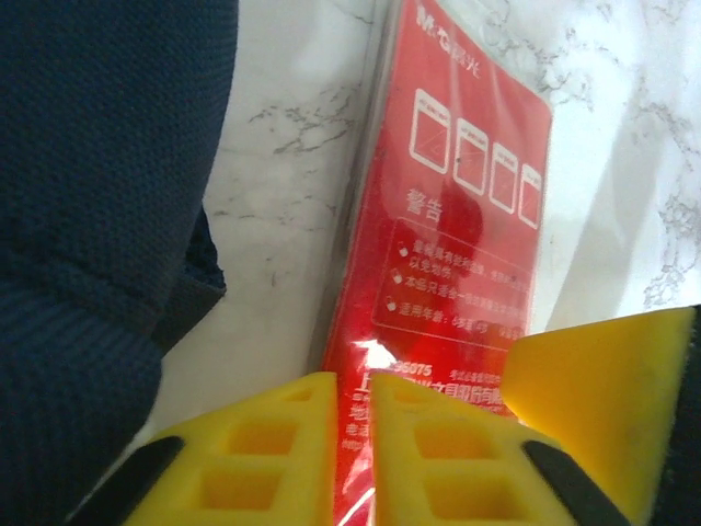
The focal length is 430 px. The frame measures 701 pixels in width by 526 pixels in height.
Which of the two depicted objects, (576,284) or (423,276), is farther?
(576,284)

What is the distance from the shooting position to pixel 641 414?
6.6 cm

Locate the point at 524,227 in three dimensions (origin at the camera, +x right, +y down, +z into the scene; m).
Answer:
(0.057, -0.011, 0.140)

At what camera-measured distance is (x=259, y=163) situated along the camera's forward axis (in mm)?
90

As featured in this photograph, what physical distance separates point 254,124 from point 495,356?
0.306 ft

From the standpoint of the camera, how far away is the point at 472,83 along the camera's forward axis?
0.411 feet

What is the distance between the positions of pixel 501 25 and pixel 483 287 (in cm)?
9.0

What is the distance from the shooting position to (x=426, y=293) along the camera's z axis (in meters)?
0.11

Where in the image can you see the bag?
(99, 219)

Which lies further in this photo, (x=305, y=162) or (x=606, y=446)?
(x=305, y=162)

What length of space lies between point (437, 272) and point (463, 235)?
0.01 metres

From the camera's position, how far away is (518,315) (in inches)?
5.38

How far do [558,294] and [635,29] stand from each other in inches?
6.14

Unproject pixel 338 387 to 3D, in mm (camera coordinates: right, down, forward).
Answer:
(-2, 28, 96)

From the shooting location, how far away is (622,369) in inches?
2.78

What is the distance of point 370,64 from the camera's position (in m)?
0.11

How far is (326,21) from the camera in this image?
10.1cm

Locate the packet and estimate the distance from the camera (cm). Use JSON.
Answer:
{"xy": [460, 219], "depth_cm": 11.8}

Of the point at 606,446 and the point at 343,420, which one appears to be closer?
the point at 606,446
